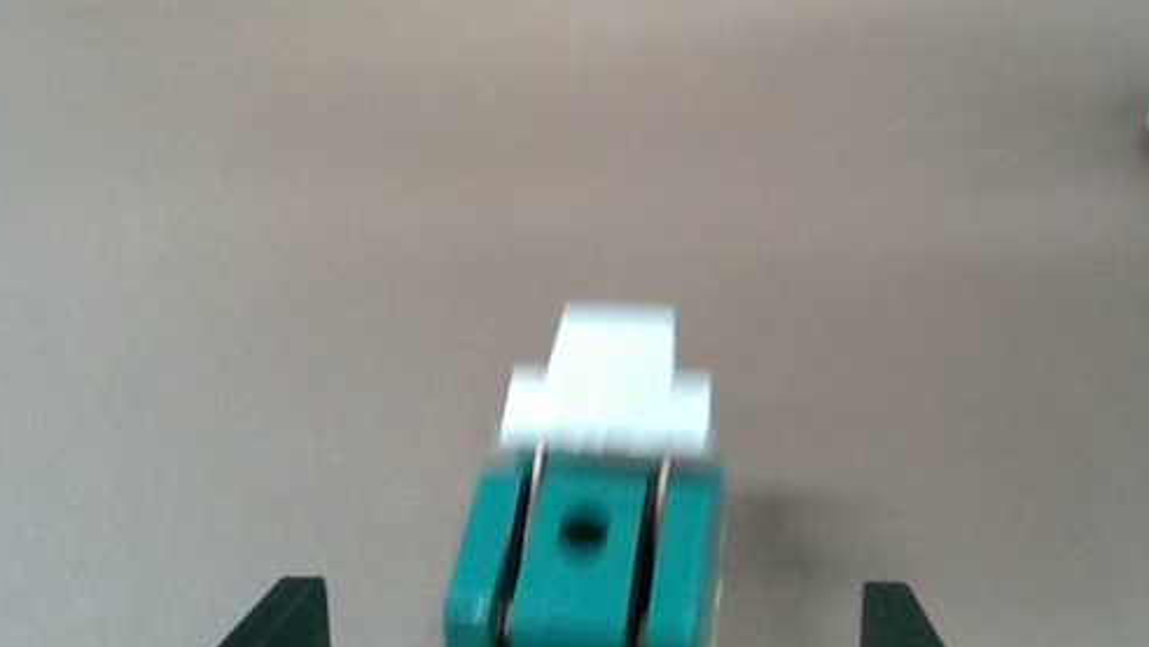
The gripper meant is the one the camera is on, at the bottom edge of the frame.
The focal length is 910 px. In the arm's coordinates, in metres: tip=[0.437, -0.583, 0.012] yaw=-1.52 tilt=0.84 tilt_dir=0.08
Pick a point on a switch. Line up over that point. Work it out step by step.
Switch: at (585, 643)
Spot straight below the gripper: (595, 632)
Gap right in the picture ~ 0.000 m
Gap up in the picture ~ -0.011 m
Picture right, in the arm's axes = (cos(yaw), sin(yaw)) = (cos(-1.52), sin(-1.52)) = (0.051, -0.999)
Picture up, in the arm's axes = (-sin(yaw), cos(yaw)) = (0.999, 0.051)
Move = gap right * picture right + gap up * picture up = 0.000 * (0.051, -0.999) + (-0.011) * (0.999, 0.051) = (-0.011, -0.001) m
New position = tip + move = (0.437, -0.583) + (-0.011, -0.001) = (0.426, -0.584) m
Distance to move = sqrt((-0.011)**2 + (-0.001)**2) = 0.011 m
Already lined up (within 0.02 m)? 0.011 < 0.02, so yes
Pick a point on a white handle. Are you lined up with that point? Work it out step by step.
White handle: at (606, 384)
Spot straight below the gripper: (595, 632)
Gap right in the picture ~ 0.004 m
Gap up in the picture ~ 0.036 m
Picture right, in the arm's axes = (cos(yaw), sin(yaw)) = (cos(-1.52), sin(-1.52)) = (0.051, -0.999)
Picture up, in the arm's axes = (-sin(yaw), cos(yaw)) = (0.999, 0.051)
Move = gap right * picture right + gap up * picture up = 0.004 * (0.051, -0.999) + 0.036 * (0.999, 0.051) = (0.036, -0.002) m
New position = tip + move = (0.437, -0.583) + (0.036, -0.002) = (0.473, -0.585) m
Distance to move = sqrt(0.036**2 + (-0.002)**2) = 0.036 m
Lined up (within 0.02 m)? 0.036 >= 0.02, so no
